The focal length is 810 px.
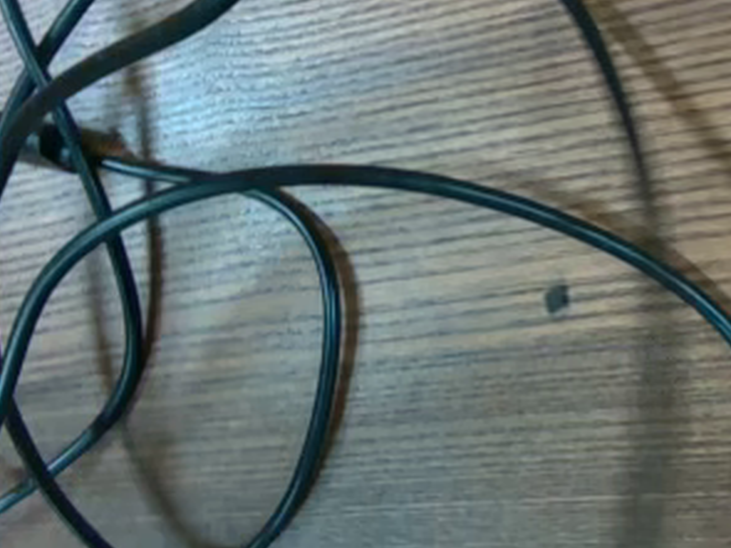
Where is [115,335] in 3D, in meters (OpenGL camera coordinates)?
(-0.055, -0.014, -0.194)

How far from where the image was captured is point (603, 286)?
0.144 meters

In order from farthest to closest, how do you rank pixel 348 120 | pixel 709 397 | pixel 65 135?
pixel 65 135 → pixel 348 120 → pixel 709 397

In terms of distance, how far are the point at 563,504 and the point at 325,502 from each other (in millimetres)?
51

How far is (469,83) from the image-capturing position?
15.3 centimetres

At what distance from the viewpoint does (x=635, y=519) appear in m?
0.144

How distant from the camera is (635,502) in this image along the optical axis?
14.3 cm

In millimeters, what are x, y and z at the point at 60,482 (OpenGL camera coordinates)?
(-71, -50, -204)

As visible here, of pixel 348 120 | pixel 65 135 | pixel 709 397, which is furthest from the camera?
pixel 65 135

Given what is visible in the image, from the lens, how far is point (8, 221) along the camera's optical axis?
205 millimetres

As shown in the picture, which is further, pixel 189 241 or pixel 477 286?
pixel 189 241

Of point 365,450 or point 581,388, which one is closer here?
point 581,388

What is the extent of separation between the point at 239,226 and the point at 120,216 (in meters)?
0.024

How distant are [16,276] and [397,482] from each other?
0.344ft

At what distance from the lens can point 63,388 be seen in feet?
0.661

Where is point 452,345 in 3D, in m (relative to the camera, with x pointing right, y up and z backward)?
(0.017, -0.014, -0.158)

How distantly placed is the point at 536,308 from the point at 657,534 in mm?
48

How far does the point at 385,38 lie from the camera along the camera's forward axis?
16.1 cm

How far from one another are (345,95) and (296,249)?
0.033 metres

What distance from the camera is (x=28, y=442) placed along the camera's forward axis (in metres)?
0.191

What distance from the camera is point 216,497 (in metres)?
0.185

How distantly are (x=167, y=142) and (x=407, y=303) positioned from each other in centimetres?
6.5

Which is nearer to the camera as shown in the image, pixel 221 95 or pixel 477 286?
pixel 477 286
